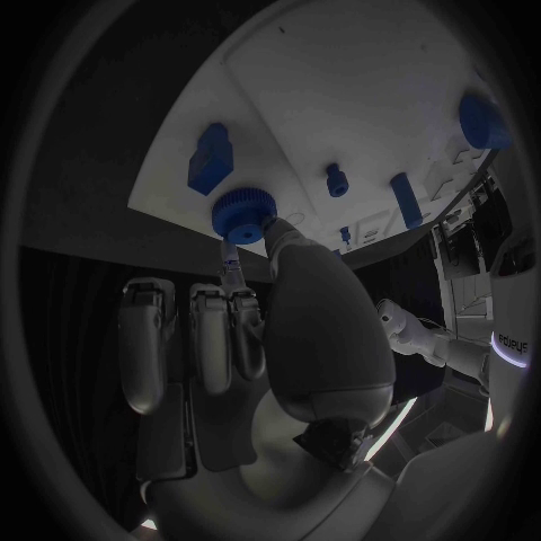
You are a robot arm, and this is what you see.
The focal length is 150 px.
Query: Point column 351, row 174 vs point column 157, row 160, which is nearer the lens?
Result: point column 157, row 160
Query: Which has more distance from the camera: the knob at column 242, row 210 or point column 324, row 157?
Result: the knob at column 242, row 210
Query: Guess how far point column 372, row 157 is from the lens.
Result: 7.7 cm
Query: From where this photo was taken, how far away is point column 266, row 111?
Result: 5.1 cm
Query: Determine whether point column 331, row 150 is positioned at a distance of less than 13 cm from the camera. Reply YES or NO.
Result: YES
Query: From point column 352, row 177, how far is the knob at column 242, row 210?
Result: 8.8 cm
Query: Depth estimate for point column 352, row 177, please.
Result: 9.5 cm
